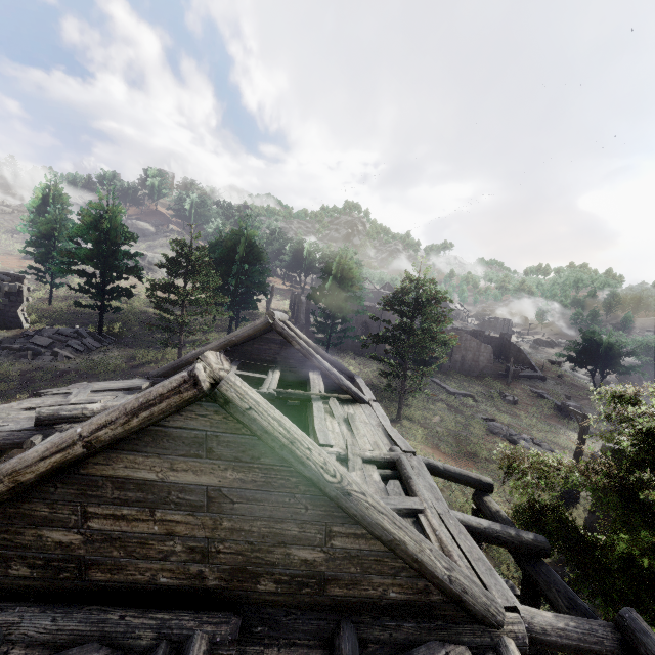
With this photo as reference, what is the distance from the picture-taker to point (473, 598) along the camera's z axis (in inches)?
177

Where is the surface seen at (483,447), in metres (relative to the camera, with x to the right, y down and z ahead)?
(10.50, 8.09, 22.03)

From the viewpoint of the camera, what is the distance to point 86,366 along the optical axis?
2077 cm

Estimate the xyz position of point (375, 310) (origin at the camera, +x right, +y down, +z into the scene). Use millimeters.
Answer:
(6026, -2138, 41469)

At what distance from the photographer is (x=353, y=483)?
14.0 feet

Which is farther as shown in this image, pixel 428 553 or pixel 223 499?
pixel 428 553

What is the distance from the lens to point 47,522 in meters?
3.94

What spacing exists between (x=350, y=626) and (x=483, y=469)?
1831cm

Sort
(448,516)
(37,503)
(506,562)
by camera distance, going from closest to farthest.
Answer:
(37,503) → (448,516) → (506,562)

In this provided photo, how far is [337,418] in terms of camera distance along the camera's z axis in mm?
11648

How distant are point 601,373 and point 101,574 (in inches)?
2183

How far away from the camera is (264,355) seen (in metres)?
17.9

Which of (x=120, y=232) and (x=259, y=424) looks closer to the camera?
(x=259, y=424)

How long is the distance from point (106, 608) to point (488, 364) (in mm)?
48852

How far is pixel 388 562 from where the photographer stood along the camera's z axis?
14.3 feet

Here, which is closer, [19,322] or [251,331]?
[251,331]

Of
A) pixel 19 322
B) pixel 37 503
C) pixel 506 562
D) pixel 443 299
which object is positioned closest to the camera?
pixel 37 503

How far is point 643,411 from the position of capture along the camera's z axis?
25.5ft

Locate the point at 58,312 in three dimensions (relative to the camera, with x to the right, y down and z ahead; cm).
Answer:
(-2469, -136, 3009)

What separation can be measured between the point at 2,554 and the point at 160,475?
2113mm

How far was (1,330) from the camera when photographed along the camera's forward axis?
2483cm

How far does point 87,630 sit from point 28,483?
1832 millimetres

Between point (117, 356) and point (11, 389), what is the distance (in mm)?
6401
